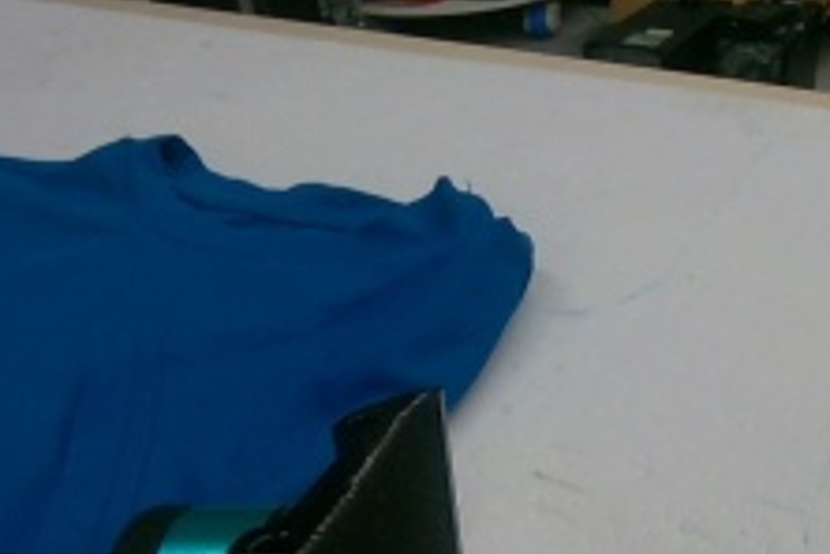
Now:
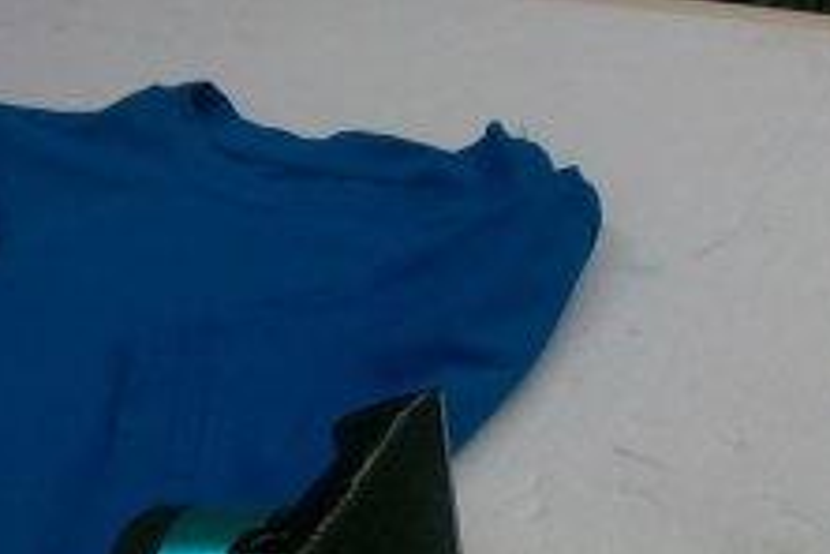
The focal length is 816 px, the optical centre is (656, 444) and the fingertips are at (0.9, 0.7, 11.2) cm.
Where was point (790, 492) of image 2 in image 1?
[691, 511]
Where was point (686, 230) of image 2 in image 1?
[615, 277]
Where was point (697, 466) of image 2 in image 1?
[608, 488]
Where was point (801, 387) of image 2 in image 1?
[710, 418]
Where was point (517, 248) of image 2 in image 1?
[454, 291]
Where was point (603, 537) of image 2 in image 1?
[517, 550]
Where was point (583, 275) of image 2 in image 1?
[515, 316]
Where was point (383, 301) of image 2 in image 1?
[328, 338]
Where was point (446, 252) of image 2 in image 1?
[389, 294]
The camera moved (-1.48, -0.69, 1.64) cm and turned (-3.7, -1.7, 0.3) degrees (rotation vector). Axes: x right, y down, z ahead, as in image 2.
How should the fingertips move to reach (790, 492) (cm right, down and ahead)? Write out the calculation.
Same point in image 1: (691, 511)
Lens distortion: small
Without the rotation = (691, 511) rotated by (3.7, 1.7, -0.3) degrees = (715, 458)
Parallax in x = 715 − 790 = -75 px
Pixels from centre = 715 − 656 = 59 px
Depth = (focal length × move right − pixels from centre × move ahead) ÷ parallax = (816 × (-1.48) − 59 × 1.64) ÷ (-75) = (-1207.68 − 96.76) ÷ (-75) = -1304.44 ÷ (-75) = 17.4 cm
Right of the camera = (x − centre x) × depth ÷ focal length = (790 − 656) × 17.4 ÷ 816 = 2.9 cm
Down from the camera = (y − centre y) × depth ÷ focal length = (492 − 444) × 17.4 ÷ 816 = 1.0 cm
Offset = (right, down, depth) − fingertips = (2.9, 1.0, 17.4) − (0.9, 0.7, 11.2) = (2.0, 0.3, 6.2) cm
Is that point where the fingertips would close? no
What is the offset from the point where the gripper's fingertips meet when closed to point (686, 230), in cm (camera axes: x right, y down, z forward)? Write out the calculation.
Same point in image 1: (615, 277)
Lens distortion: small
Without the rotation = (615, 277) rotated by (3.7, 1.7, -0.3) degrees = (638, 222)
Parallax in x = 638 − 686 = -48 px
Pixels from centre = 638 − 656 = -18 px
Depth = (focal length × move right − pixels from centre × move ahead) ÷ parallax = (816 × (-1.48) − (-18) × 1.64) ÷ (-48) = (-1207.68 − (-29.52)) ÷ (-48) = -1178.16 ÷ (-48) = 24.5 cm
Right of the camera = (x − centre x) × depth ÷ focal length = (686 − 656) × 24.5 ÷ 816 = 0.9 cm
Down from the camera = (y − centre y) × depth ÷ focal length = (230 − 444) × 24.5 ÷ 816 = -6.4 cm
Offset = (right, down, depth) − fingertips = (0.9, -6.4, 24.5) − (0.9, 0.7, 11.2) = (0.0, -7.1, 13.3) cm
Is that point where the fingertips would close? no
